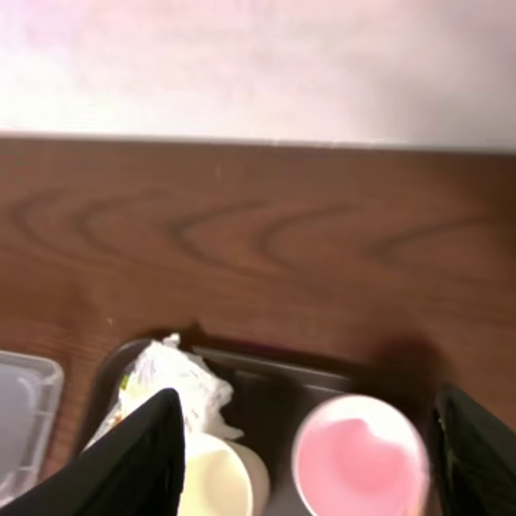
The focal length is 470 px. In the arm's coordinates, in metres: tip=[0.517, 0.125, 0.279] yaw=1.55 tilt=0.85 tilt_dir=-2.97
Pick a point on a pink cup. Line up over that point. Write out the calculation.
Pink cup: pixel (361, 470)
Where the gripper would land: (371, 445)
Gap right in the image: about -0.007 m
Gap up in the image: about -0.015 m
Image right, in the arm's axes = (cos(yaw), sin(yaw)) = (cos(1.55), sin(1.55)) = (0.021, 1.000)
Image up, in the arm's axes = (-sin(yaw), cos(yaw)) = (-1.000, 0.021)
Move = gap right * image right + gap up * image up = -0.007 * (0.021, 1.000) + (-0.015) * (-1.000, 0.021) = (0.015, -0.007) m
New position = tip + move = (0.517, 0.125) + (0.015, -0.007) = (0.532, 0.118) m
Distance to move = sqrt(0.015^2 + (-0.007)^2) = 0.017 m
Lined up before the move (within 0.02 m)? 0.017 < 0.02, so yes
